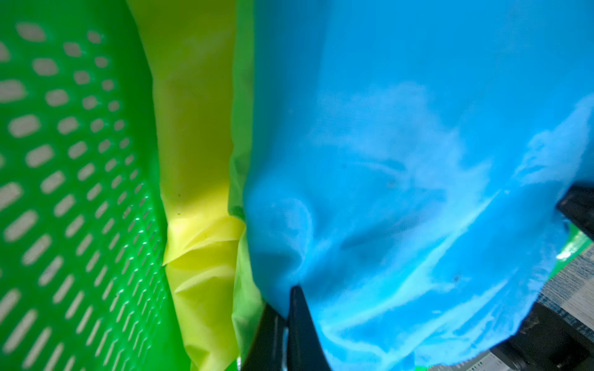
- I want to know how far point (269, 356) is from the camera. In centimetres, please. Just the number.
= 6.0
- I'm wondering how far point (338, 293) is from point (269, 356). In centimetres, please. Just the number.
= 5.3
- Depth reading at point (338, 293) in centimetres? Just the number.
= 10.4
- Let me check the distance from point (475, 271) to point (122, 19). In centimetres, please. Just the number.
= 19.5
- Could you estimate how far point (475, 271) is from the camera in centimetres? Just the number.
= 10.9
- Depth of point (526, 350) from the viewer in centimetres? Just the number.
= 27.8
